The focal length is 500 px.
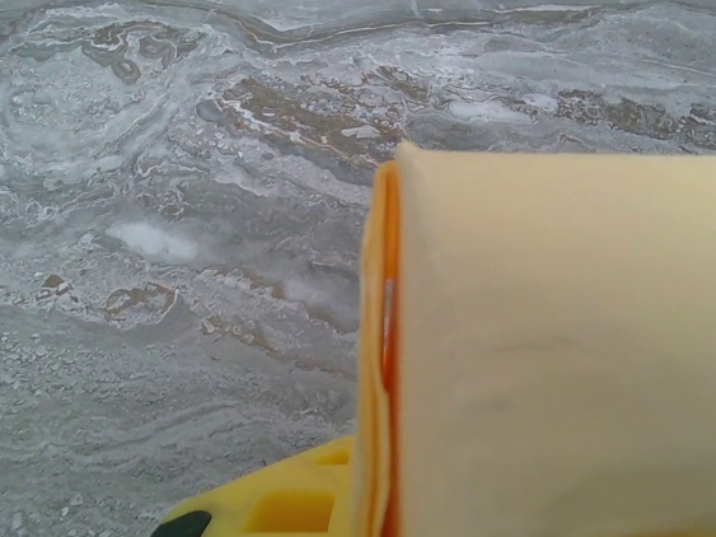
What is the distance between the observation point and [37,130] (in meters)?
0.20

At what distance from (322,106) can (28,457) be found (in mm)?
170

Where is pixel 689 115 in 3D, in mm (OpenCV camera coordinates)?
(168, -78, 245)

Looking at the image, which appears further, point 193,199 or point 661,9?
point 661,9

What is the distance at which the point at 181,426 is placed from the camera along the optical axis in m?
0.14

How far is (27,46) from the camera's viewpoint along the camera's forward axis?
0.23 m

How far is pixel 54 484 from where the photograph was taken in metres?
0.13

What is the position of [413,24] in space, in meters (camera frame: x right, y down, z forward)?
(0.031, -0.133, 0.271)

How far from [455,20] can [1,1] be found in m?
0.23

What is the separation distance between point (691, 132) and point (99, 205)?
26.7 cm

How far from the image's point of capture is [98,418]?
144 millimetres

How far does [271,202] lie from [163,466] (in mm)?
99

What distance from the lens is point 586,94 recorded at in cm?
24.8

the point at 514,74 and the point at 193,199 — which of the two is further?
the point at 514,74

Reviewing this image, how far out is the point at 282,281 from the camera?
0.570 feet

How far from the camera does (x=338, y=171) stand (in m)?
0.20

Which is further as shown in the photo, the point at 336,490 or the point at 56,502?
the point at 56,502
